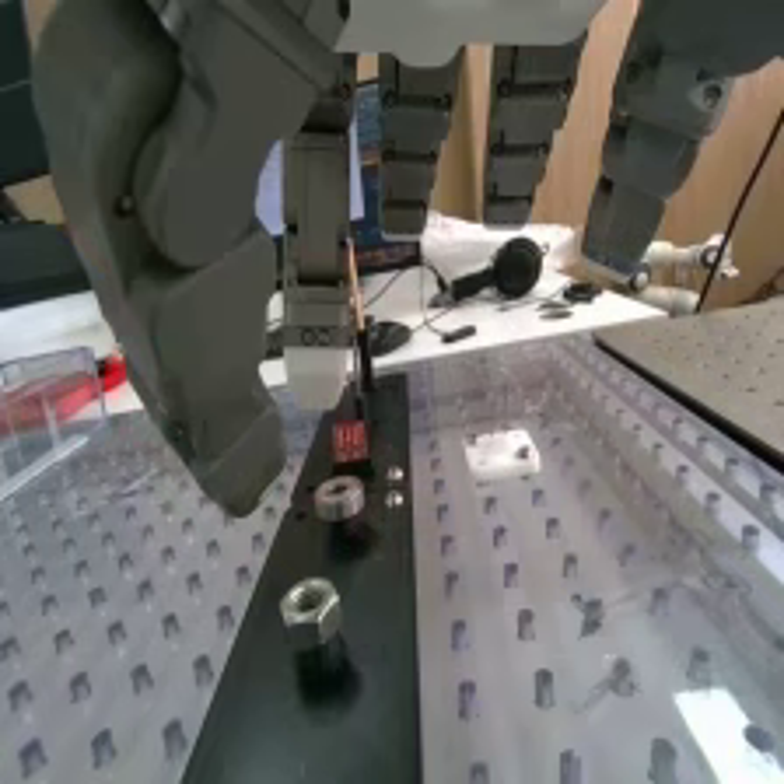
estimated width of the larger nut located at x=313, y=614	17 millimetres
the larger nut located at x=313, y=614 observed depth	155 millimetres
